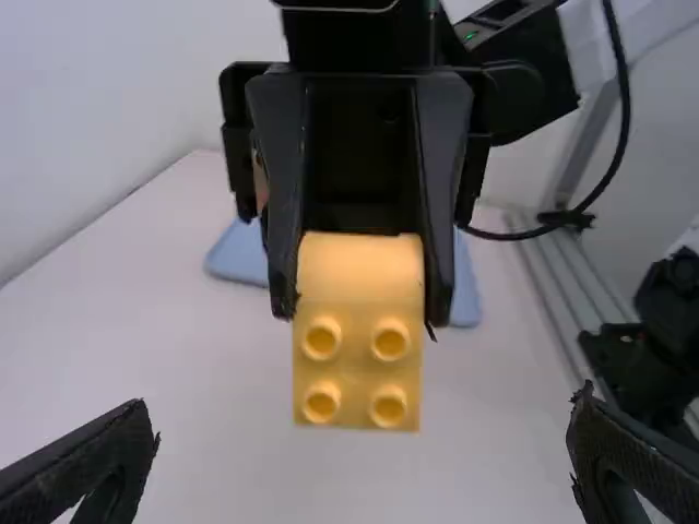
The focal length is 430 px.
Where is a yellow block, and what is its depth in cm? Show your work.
Pixel: (359, 329)
Endpoints: (357, 428), (359, 236)
Apparent span = √((359 - 357)² + (428 - 236)²) = 192 px
True span ≈ 4.7 cm
Distance from the camera = focal length · true span / apparent span = 430 · 4.7 / 192 = 10.5 cm
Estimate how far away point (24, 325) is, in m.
0.443
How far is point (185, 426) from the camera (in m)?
0.379
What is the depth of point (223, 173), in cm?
85.8
